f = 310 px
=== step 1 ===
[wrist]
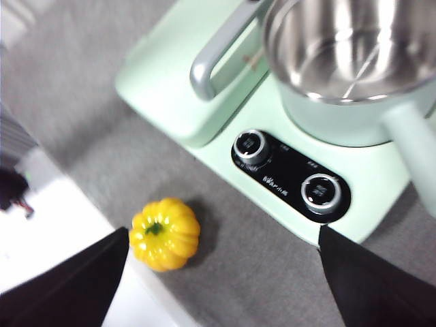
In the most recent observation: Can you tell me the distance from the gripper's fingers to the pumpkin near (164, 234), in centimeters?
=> 22.7
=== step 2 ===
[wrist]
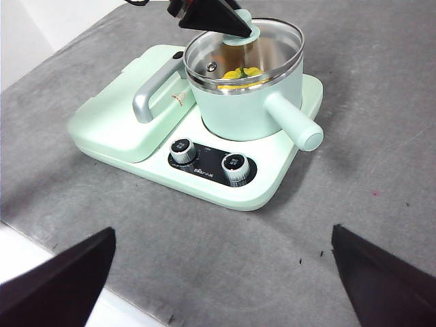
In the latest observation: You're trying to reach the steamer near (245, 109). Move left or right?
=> right
